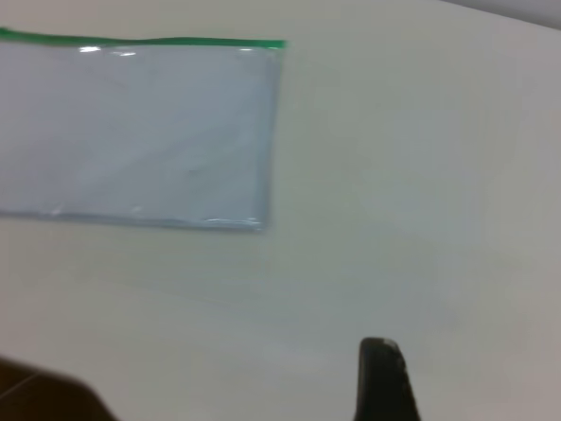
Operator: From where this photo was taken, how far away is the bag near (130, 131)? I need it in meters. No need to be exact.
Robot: About 0.53 m.
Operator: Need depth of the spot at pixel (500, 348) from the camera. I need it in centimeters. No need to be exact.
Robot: About 45 cm.
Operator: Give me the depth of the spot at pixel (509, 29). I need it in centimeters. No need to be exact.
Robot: About 64 cm.
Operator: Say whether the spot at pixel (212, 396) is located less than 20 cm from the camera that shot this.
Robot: No.
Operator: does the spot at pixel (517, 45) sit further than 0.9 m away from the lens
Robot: No.
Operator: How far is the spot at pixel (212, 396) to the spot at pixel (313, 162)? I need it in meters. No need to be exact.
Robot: About 0.23 m.
